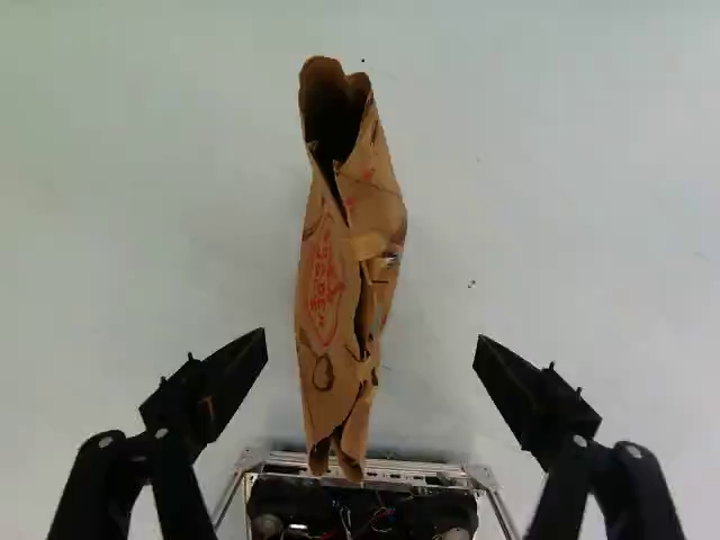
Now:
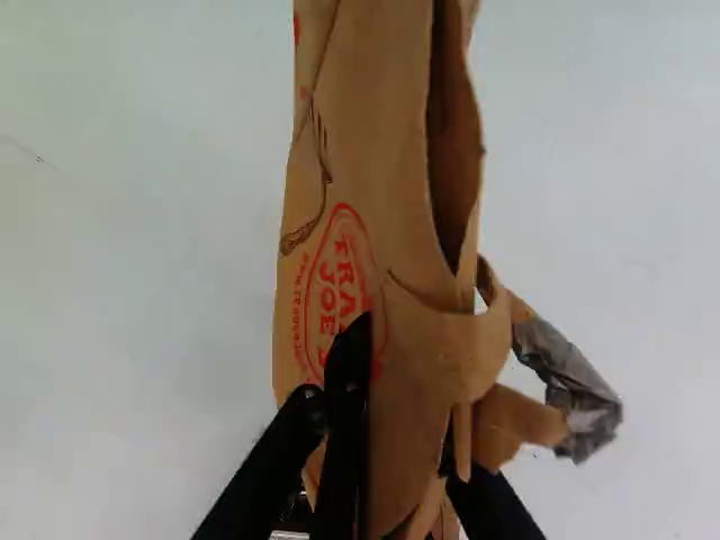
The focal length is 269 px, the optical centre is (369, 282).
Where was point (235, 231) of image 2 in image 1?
[200, 213]
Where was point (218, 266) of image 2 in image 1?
[182, 257]
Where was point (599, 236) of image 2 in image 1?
[658, 220]
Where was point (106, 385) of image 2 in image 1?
[69, 394]
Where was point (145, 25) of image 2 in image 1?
out of view
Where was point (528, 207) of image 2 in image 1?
[574, 181]
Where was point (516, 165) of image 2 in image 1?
[564, 125]
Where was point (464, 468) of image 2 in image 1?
on the gripper
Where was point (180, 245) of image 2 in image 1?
[133, 232]
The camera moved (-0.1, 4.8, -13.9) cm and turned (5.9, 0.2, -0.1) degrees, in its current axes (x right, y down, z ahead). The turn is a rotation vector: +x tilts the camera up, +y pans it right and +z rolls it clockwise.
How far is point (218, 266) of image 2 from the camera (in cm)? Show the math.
Same point in image 1: (182, 257)
Lens distortion: small
With the camera's turn undone = (182, 257) rotated by (-5.9, -0.2, 0.1) degrees = (181, 284)
Disparity in x = 181 − 218 = -37 px
Pixels from centre = 181 − 369 = -188 px
Depth = (focal length × move right − pixels from centre × move ahead) ÷ disparity = (269 × (-0.1) − (-188) × (-13.9)) ÷ (-37) = (-26.9 − 2613.2) ÷ (-37) = -2640.1 ÷ (-37) = 71.4 cm
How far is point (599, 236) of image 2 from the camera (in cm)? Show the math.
Same point in image 1: (658, 220)
Lens distortion: too large to triangulate
Estimated depth ≈ 68.9 cm
